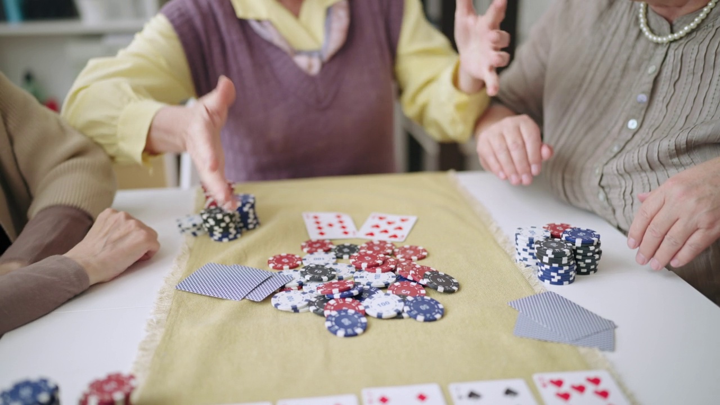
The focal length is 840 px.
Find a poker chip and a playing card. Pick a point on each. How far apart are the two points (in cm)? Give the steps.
Poker chip: pixel (375, 279), depth ≈ 78.8 cm
Playing card: pixel (562, 315), depth ≈ 72.8 cm
Difference across the image ≈ 16.2 cm
Depth difference = 78.8 - 72.8 = 6.0 cm
Straight-line distance = √(difference across the image² + depth difference²) = √(16.2² + 6.0²) = 17.3 cm
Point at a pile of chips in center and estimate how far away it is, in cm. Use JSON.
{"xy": [360, 284], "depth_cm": 77.6}
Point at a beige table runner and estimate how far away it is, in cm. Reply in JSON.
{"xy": [318, 356], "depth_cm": 67.7}
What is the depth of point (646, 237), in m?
0.79
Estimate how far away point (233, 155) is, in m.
1.18
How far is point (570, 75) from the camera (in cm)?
99.4
